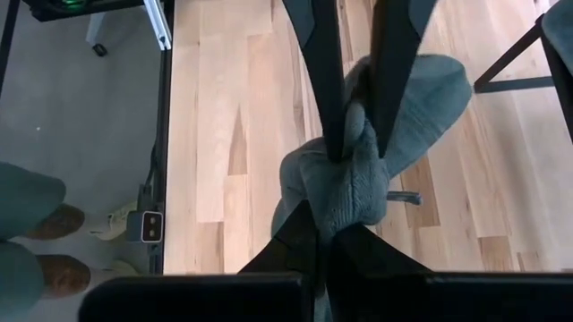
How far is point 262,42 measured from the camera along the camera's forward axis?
0.504 m

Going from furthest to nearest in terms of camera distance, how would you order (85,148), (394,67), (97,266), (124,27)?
(124,27), (85,148), (97,266), (394,67)

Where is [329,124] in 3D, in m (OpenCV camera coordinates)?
(0.012, -0.012, 0.094)

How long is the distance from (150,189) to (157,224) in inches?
2.22

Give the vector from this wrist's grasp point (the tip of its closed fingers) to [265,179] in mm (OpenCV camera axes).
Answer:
(-51, 8, 333)

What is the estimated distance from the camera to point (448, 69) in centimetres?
11.0

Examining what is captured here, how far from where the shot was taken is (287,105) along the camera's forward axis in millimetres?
468

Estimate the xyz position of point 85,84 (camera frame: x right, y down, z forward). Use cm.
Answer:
(-115.1, -43.2, 159.8)

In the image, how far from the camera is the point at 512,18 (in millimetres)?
455

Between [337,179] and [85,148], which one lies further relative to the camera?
[85,148]

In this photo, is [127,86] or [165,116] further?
[127,86]

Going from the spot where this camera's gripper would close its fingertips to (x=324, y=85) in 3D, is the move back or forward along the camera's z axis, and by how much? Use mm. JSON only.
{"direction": "back", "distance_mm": 19}

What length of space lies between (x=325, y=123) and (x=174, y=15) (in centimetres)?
57.3

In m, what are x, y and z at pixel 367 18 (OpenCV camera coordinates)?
(0.127, -0.244, 0.489)

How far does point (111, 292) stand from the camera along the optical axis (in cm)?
3.5

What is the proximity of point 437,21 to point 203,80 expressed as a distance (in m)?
0.401

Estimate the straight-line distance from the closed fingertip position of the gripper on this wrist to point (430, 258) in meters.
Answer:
0.345

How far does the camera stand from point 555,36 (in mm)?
257

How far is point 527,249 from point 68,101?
2.013 meters

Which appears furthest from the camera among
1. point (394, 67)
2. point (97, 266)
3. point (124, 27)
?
point (124, 27)

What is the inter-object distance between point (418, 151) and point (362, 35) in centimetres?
42.4

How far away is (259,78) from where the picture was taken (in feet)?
1.597

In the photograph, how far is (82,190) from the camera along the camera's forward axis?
1.435 meters

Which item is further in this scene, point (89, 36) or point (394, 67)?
point (89, 36)

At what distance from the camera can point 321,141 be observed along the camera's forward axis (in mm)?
105

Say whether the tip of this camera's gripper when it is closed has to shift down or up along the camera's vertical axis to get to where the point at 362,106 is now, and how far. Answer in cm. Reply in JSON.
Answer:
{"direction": "up", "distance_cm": 3.6}

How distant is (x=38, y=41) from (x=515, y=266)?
7.956 feet
